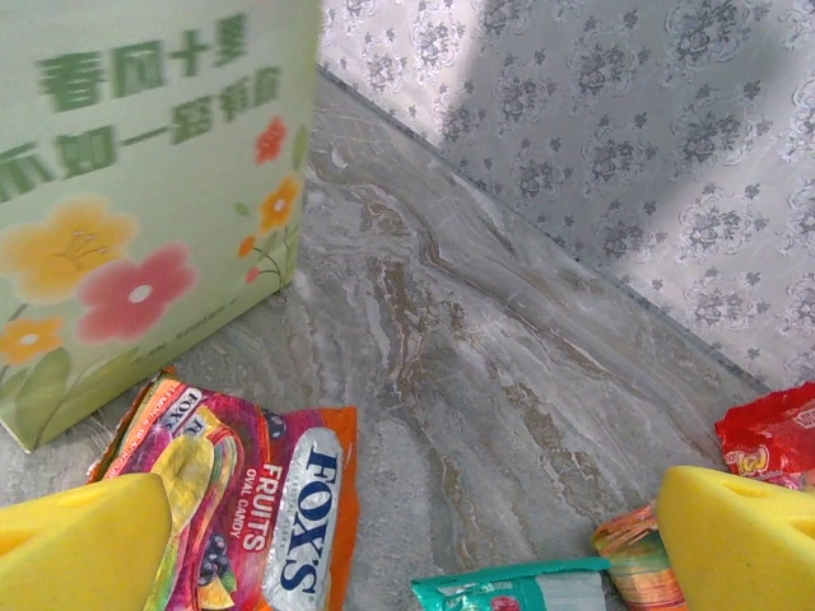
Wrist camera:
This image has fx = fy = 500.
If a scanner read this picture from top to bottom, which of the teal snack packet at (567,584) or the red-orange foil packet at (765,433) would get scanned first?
the red-orange foil packet
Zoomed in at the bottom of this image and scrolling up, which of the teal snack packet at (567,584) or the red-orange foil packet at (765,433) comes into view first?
the teal snack packet
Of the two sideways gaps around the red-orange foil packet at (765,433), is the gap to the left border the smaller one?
no
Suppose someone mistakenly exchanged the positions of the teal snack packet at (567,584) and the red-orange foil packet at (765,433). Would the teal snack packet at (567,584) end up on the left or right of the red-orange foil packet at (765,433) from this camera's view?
right
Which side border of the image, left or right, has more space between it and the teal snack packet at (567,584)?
left
